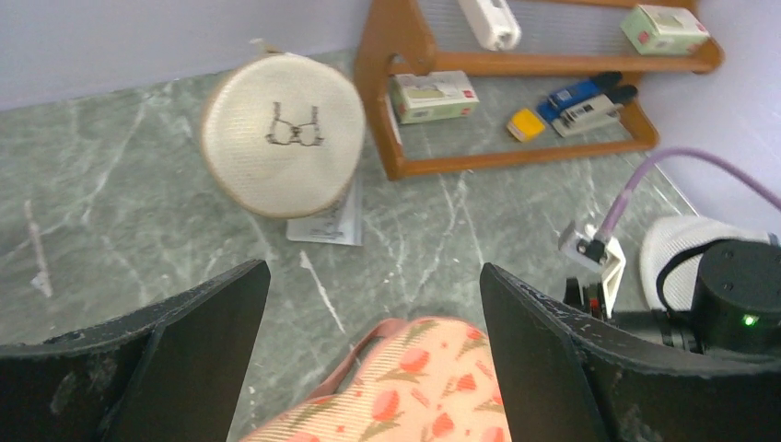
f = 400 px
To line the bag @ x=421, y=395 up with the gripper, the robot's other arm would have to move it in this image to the left.
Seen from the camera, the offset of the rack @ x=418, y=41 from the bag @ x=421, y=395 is 0 millimeters left, 334 millimeters up and 33 millimeters forward.
